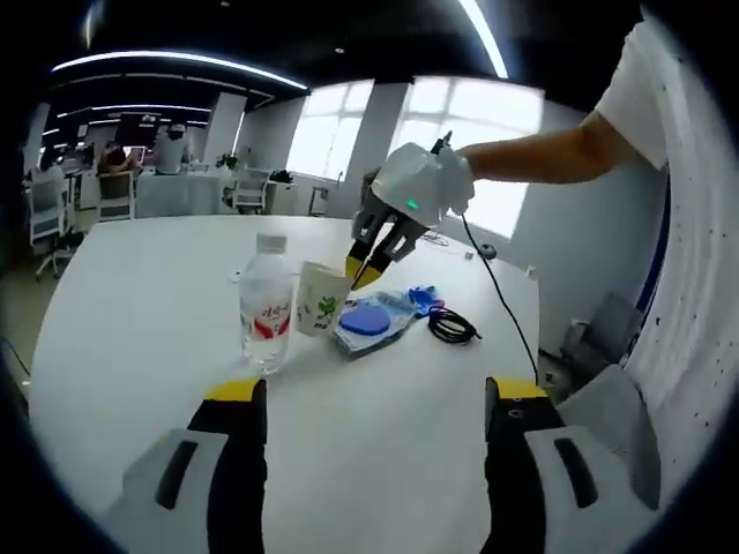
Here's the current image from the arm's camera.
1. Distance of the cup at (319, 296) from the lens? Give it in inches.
approx. 10.7 inches
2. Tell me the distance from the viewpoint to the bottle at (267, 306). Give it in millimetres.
approx. 226 millimetres
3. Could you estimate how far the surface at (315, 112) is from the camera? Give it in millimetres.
approx. 3678 millimetres
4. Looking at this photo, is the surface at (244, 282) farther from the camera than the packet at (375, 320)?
no
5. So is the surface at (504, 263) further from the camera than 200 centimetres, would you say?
no
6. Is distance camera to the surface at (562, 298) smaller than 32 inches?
no
